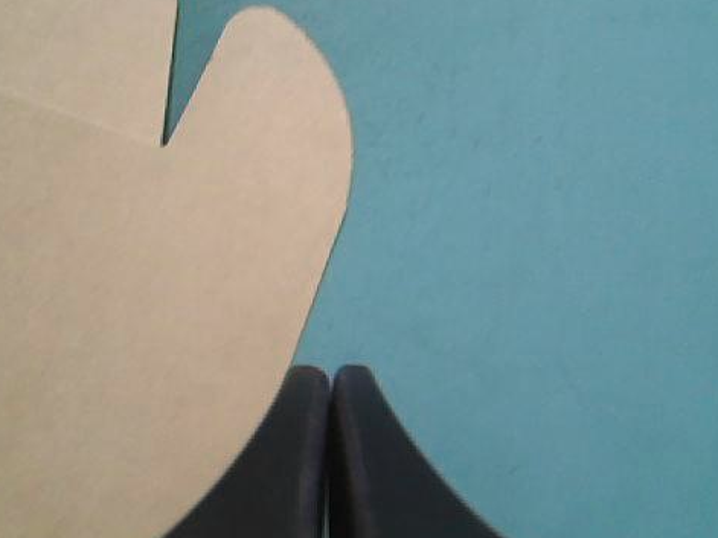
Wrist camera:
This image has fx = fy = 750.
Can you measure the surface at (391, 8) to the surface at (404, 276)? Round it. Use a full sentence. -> The estimated distance from the surface at (404, 276) to the surface at (391, 8) is 16 cm.
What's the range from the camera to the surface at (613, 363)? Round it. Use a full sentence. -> The distance from the camera to the surface at (613, 363) is 39 cm.
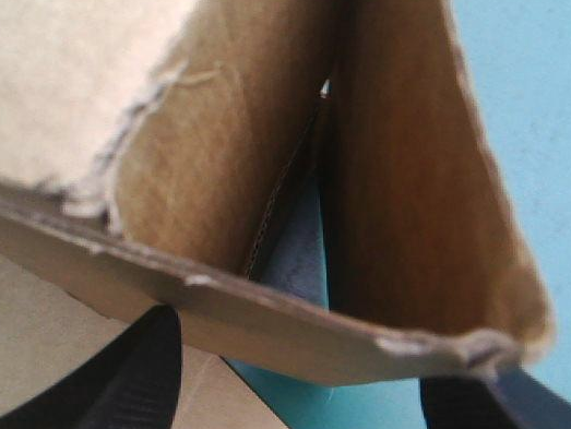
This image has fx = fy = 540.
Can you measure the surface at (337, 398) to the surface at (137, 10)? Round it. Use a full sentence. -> The estimated distance from the surface at (137, 10) to the surface at (337, 398) is 20 cm.
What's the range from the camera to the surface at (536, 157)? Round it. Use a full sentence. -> The distance from the camera to the surface at (536, 157) is 26 cm.
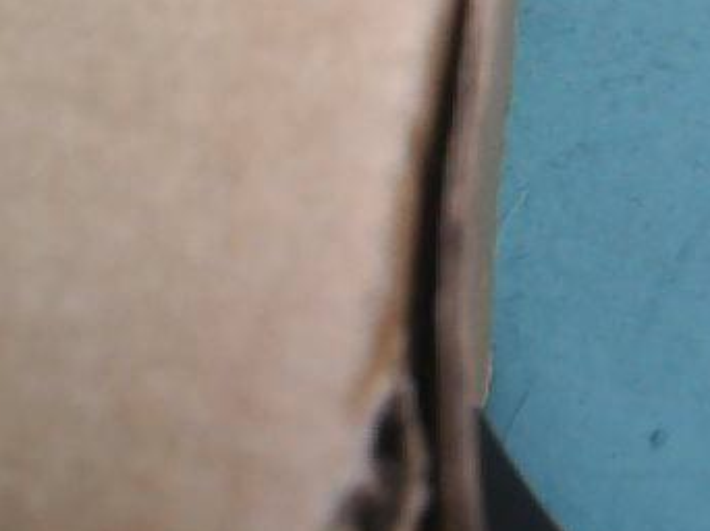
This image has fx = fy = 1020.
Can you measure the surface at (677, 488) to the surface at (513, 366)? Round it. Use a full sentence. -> The estimated distance from the surface at (513, 366) to the surface at (677, 488) is 5 cm.
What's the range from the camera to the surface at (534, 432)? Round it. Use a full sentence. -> The distance from the camera to the surface at (534, 432) is 25 cm.
